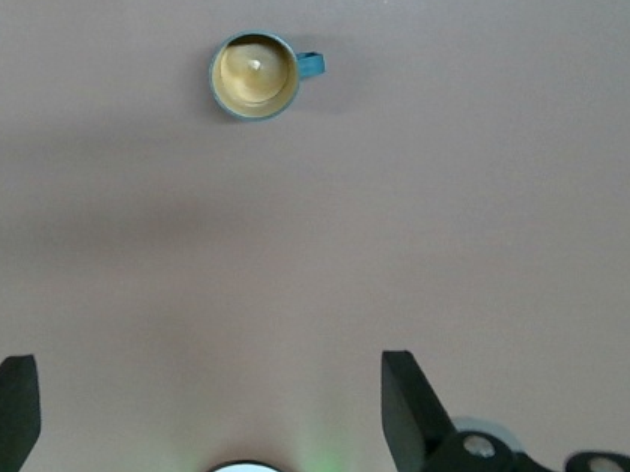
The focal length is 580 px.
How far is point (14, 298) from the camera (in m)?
0.679
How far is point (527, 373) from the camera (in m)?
0.680
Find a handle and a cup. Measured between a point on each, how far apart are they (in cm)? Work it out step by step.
Handle: at (310, 62), depth ≈ 58.4 cm
Cup: at (256, 72), depth ≈ 61.5 cm
Gap in the image plane ≈ 5.4 cm
Depth gap = 61.5 - 58.4 = 3.1 cm
Total distance = √(gap in the image plane² + depth gap²) = √(5.4² + 3.1²) = 6.2 cm
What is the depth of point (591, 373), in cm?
67.8
